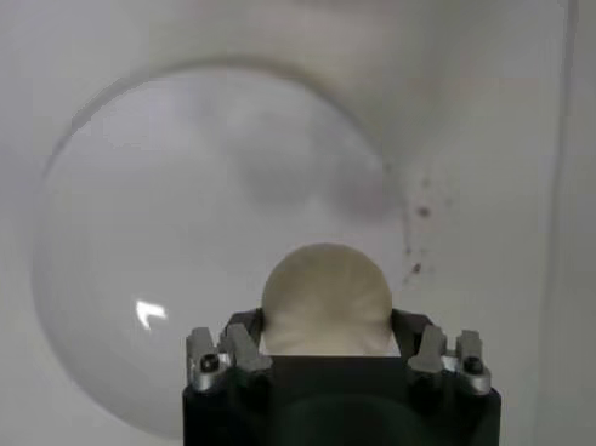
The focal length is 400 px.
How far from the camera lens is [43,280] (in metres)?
0.327

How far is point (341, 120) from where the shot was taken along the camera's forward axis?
0.361 meters

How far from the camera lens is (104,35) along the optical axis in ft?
1.124

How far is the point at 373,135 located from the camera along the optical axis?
0.380 m

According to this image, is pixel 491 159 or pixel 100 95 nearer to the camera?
pixel 100 95

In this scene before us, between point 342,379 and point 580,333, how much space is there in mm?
365

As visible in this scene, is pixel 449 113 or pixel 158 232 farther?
pixel 449 113

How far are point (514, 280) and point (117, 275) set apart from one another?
0.387m

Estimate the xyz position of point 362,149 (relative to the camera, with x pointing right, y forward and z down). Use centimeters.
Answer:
(6.0, 36.6, -6.8)

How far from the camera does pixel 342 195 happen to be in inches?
14.60

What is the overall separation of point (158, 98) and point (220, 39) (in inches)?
3.16

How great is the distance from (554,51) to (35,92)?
0.499m

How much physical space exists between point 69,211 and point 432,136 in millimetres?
335

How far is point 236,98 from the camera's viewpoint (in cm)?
35.0

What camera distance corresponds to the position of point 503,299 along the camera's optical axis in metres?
0.406

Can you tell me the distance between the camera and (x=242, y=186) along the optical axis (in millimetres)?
359

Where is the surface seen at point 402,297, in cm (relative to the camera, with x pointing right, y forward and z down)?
(10.3, 38.7, 7.3)

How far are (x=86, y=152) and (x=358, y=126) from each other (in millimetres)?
237

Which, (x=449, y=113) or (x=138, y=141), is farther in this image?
(x=449, y=113)

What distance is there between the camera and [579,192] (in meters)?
0.400

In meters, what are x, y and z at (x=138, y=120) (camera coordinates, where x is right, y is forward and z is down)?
(-0.132, 0.333, -0.085)
